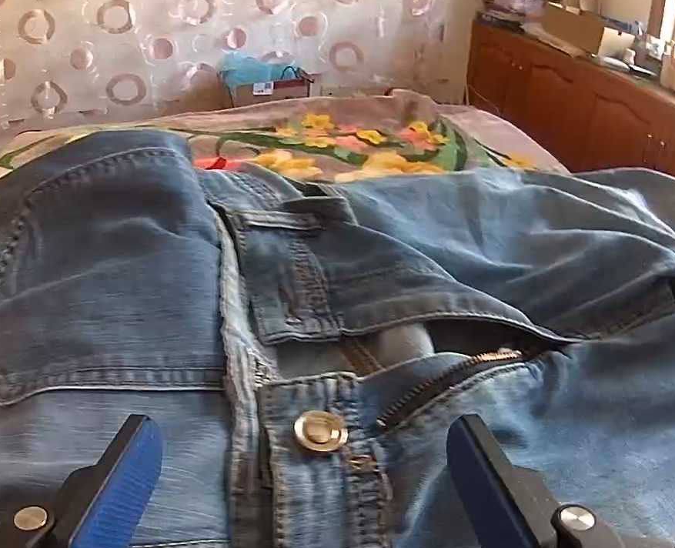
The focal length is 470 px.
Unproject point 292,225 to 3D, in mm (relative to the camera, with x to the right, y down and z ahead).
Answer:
(-25, -27, 268)

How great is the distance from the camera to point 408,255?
0.255m

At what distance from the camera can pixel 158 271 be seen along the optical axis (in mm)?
193

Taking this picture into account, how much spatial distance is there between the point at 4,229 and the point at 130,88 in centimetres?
172.6

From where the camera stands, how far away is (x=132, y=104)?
5.550 feet

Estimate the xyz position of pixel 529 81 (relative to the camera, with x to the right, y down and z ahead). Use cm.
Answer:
(79.1, -79.2, 172.2)

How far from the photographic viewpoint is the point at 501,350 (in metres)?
0.212

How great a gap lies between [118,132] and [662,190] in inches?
19.14

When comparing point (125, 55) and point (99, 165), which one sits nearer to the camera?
point (99, 165)

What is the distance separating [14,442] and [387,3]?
2.045 metres

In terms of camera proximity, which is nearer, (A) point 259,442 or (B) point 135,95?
(A) point 259,442

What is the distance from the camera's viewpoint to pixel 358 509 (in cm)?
15.0

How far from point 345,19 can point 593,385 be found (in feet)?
6.305

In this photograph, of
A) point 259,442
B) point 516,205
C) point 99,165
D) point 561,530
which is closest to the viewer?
point 561,530

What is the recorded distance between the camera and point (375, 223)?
0.278 metres

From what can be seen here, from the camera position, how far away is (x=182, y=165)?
245mm

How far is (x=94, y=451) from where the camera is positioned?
126 millimetres

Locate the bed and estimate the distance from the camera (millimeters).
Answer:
(392, 142), 1117 millimeters
